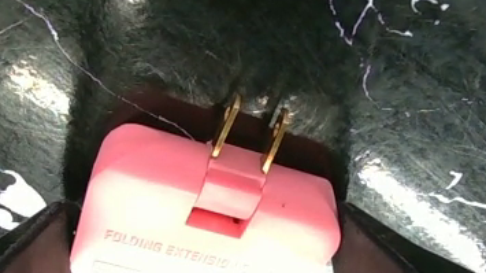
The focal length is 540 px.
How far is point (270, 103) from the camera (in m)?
0.128
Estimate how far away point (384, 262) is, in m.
0.104
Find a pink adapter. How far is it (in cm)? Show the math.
Pixel: (204, 231)
Opposite edges: (92, 178), (338, 237)
Apparent size = sqrt((338 - 92)^2 + (237 - 178)^2) = 253 px
Physical size ≈ 6.1 cm
Depth = focal length * physical size / apparent size = 540 * 6.1 / 253 = 13.0 cm
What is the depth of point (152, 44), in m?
0.120
